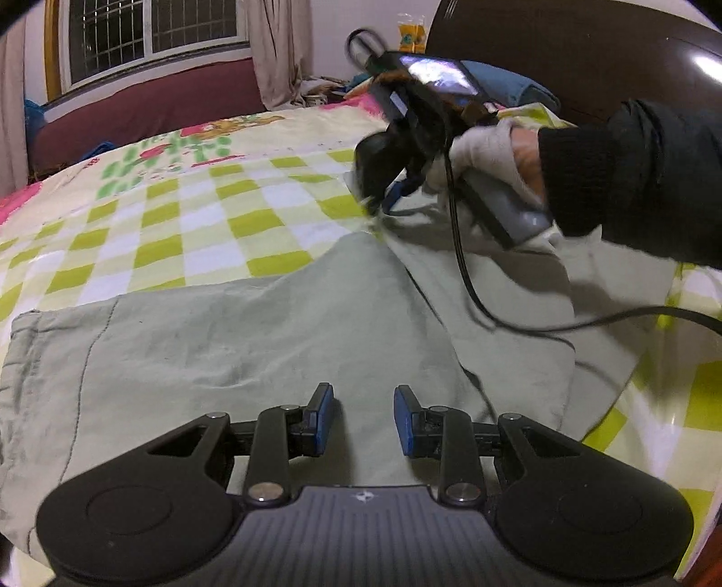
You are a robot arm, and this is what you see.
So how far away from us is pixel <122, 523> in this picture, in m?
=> 0.041
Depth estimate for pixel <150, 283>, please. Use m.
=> 0.257
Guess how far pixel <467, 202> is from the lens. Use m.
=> 0.242
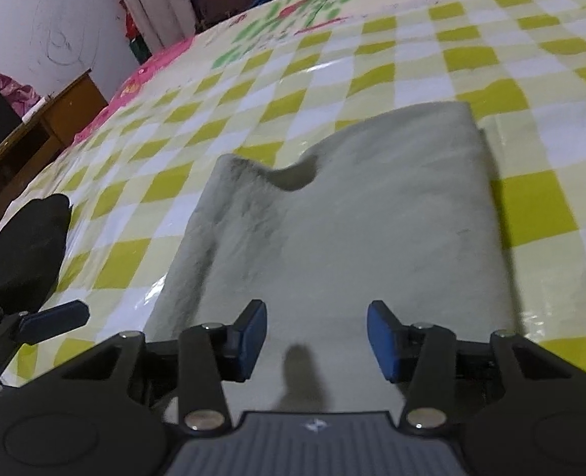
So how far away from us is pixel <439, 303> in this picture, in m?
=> 0.154
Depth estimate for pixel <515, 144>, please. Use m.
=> 0.213
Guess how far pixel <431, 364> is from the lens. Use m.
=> 0.075
